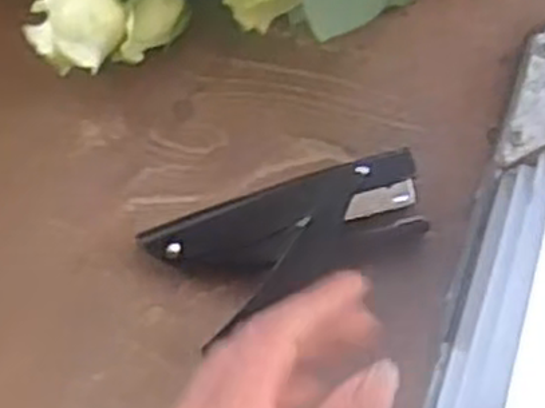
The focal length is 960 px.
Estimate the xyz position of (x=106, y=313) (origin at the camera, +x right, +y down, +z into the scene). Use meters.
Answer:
(-0.091, 0.061, 0.540)

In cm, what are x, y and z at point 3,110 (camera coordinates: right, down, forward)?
(-14.9, -5.2, 55.5)

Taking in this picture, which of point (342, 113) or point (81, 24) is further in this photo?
point (342, 113)

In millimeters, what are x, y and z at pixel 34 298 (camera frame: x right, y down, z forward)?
(-130, 53, 544)

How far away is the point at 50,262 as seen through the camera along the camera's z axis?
548 mm

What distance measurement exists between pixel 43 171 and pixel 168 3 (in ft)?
0.39

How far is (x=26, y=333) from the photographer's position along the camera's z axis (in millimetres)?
540

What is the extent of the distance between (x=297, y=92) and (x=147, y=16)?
0.308 ft

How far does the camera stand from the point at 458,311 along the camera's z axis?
20.11 inches

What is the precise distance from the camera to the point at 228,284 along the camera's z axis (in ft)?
1.77

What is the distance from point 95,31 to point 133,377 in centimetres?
18.7

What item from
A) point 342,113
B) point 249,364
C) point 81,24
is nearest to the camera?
point 249,364

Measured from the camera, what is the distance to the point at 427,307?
21.29 inches

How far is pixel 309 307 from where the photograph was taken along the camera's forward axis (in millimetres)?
358

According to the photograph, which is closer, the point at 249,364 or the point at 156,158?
the point at 249,364

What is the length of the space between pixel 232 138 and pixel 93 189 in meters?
0.08

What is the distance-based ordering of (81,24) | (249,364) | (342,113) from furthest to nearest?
1. (342,113)
2. (81,24)
3. (249,364)

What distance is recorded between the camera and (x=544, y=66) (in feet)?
1.73

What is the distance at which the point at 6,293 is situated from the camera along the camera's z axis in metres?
0.55

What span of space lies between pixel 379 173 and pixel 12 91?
211 mm

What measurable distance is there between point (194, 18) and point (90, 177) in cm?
10.7

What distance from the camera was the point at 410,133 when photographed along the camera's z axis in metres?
0.55
